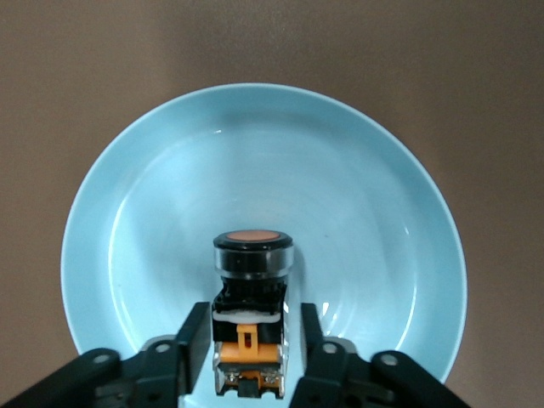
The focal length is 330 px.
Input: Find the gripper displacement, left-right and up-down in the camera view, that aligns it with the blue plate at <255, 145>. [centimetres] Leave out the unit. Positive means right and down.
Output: (0.1, -9.2)
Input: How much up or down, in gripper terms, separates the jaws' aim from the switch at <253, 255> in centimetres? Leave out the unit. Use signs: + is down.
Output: -4.7
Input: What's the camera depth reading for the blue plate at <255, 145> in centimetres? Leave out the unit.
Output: 15.3
